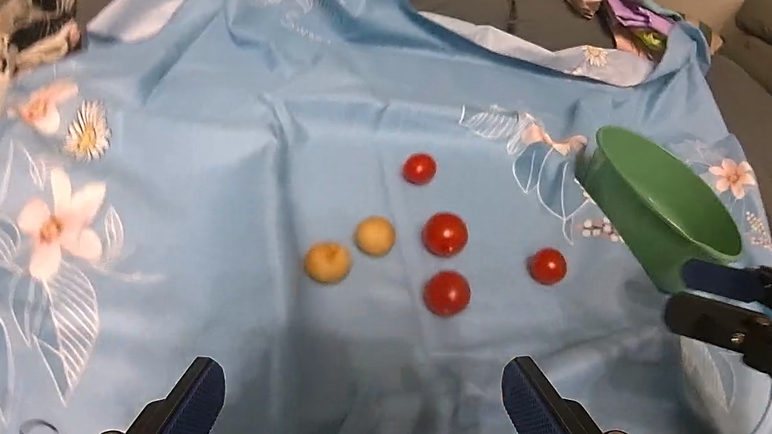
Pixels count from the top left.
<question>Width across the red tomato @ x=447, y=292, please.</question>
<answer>about 1 inch</answer>
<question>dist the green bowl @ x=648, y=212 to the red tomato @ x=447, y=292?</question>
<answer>about 8 inches</answer>
